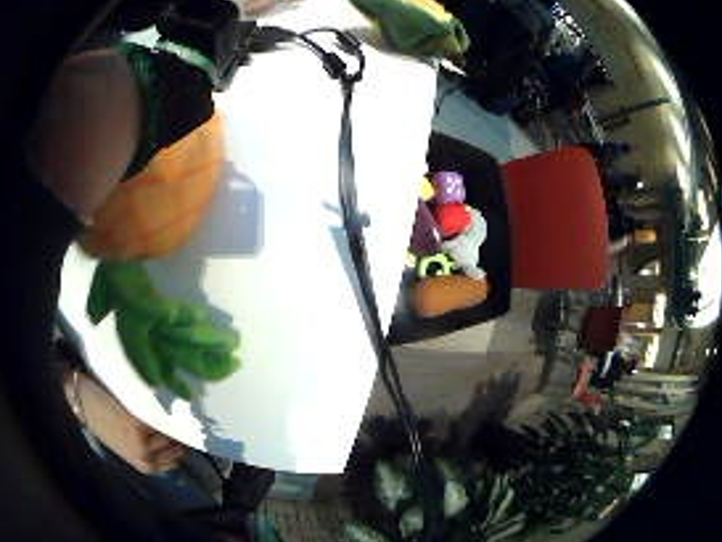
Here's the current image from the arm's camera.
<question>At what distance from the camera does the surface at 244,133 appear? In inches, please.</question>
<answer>3.7 inches</answer>
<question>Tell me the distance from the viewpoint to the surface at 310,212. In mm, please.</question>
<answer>112 millimeters</answer>
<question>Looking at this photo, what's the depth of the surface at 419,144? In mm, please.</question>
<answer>126 millimeters</answer>
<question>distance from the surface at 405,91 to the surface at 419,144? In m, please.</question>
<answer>0.053 meters</answer>
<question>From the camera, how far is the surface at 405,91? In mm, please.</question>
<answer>121 millimeters</answer>
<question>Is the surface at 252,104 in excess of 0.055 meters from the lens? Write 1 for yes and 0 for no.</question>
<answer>1</answer>
